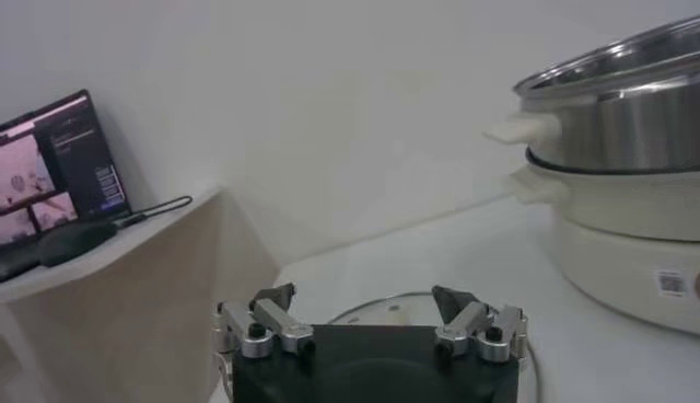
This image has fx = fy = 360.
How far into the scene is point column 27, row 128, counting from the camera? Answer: 0.712 m
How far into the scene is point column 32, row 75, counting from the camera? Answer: 0.699 m
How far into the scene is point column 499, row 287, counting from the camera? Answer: 0.440 m
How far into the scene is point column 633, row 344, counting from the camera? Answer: 0.301 m
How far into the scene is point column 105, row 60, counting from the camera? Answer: 0.678 m
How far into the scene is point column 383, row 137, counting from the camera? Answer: 0.670 m
